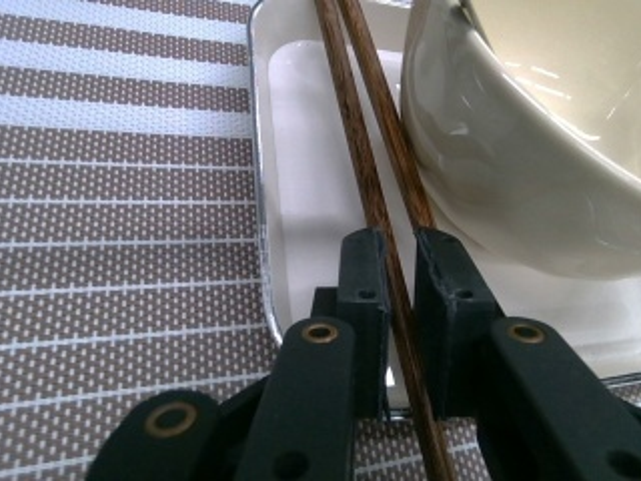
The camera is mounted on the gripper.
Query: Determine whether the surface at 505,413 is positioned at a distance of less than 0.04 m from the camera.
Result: no
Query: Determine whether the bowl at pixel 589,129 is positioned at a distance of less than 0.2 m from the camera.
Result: yes
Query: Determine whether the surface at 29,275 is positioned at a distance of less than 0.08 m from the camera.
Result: no
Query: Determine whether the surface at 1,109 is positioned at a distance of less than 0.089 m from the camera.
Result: no
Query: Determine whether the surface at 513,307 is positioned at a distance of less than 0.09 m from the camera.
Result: no
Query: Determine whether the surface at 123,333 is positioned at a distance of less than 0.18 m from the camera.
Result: yes
